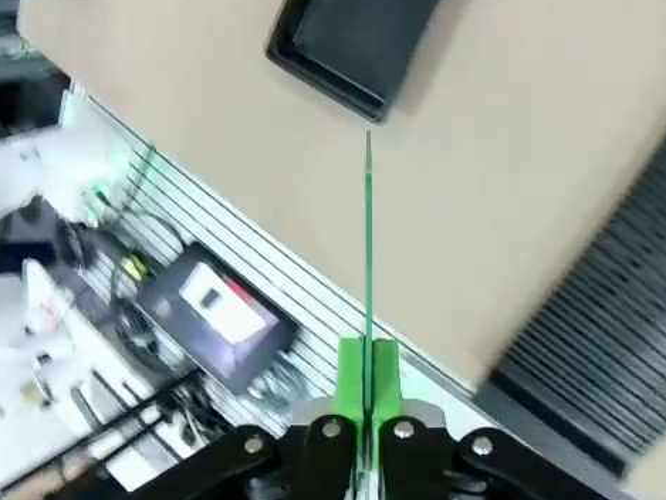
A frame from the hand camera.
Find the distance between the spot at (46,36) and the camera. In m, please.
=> It's 0.693m away.
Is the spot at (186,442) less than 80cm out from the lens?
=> no
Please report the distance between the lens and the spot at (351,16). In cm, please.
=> It's 43.4cm away.
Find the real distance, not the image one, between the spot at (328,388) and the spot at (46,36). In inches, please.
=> ~29.4in
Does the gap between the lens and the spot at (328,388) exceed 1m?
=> no
